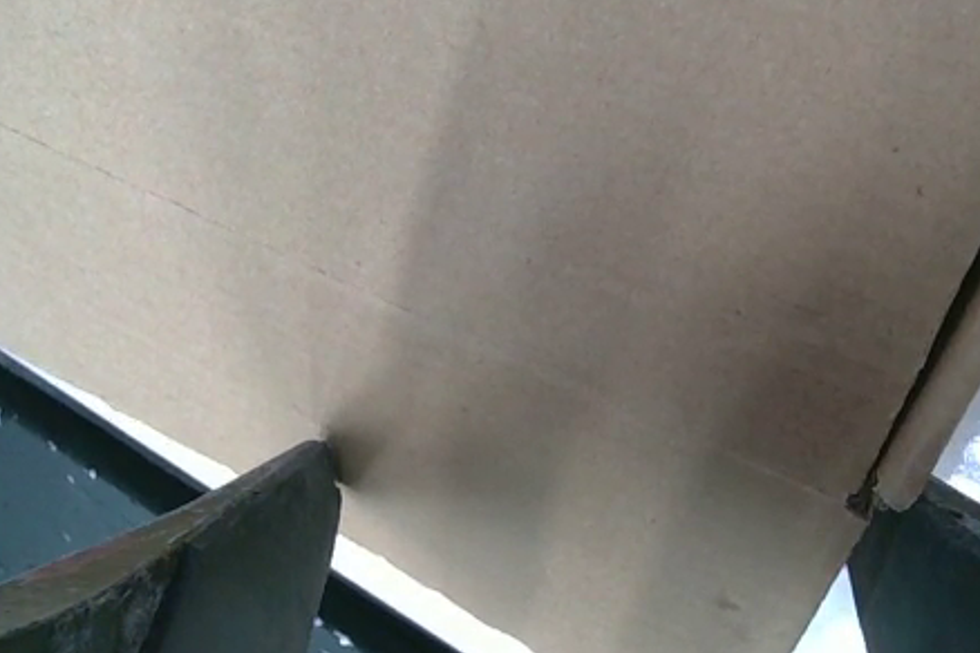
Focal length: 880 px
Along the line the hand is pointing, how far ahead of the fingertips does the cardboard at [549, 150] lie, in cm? 0.7 cm
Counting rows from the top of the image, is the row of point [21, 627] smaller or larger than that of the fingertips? larger
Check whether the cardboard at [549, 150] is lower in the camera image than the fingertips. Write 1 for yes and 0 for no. 0
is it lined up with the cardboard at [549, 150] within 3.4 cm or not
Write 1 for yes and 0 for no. 0
